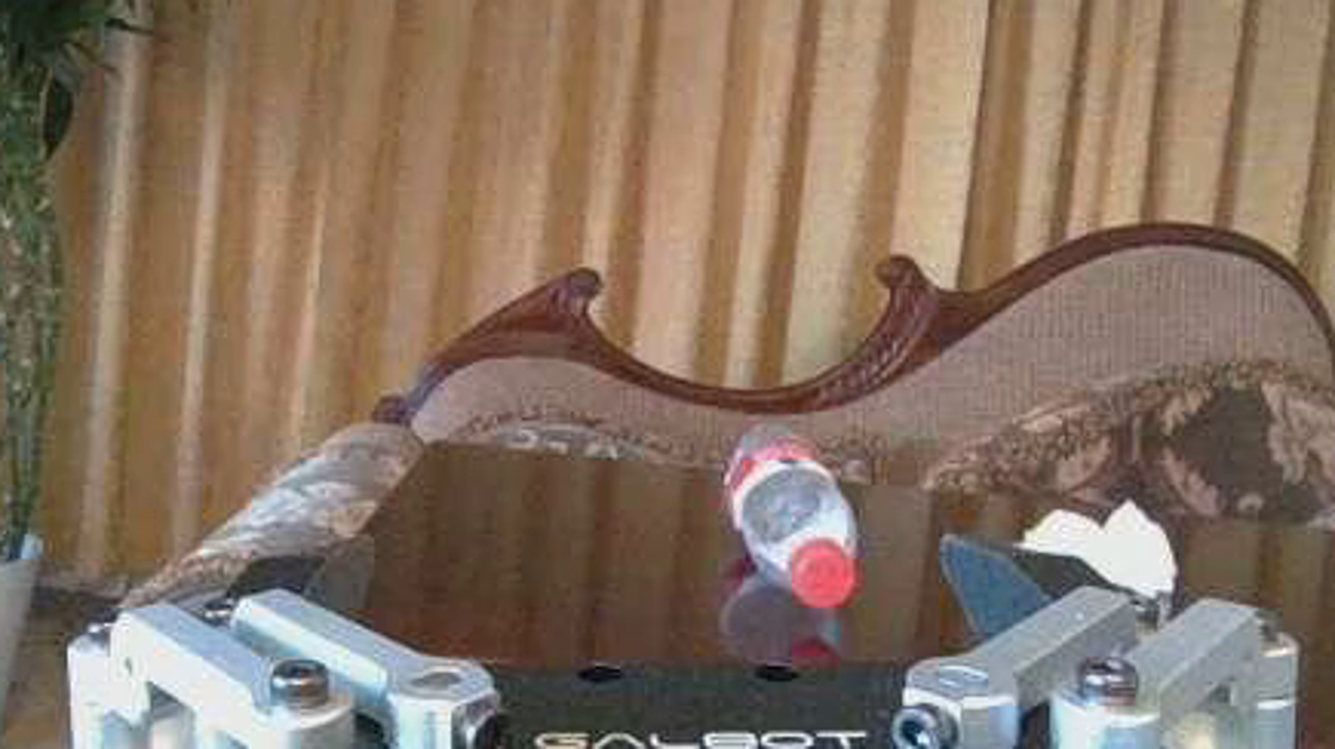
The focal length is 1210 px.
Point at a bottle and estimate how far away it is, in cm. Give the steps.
Position in the image: (790, 511)
Edges: (743, 543), (839, 494)
Span in the image = √((839 − 743)² + (543 − 494)²) = 108 px
Physical span ≈ 6.1 cm
Distance from the camera = focal length × physical span ÷ span in the image = 1210 × 6.1 ÷ 108 = 68.3 cm
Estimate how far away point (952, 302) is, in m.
2.180
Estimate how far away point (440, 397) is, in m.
2.091
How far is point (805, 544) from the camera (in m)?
0.638
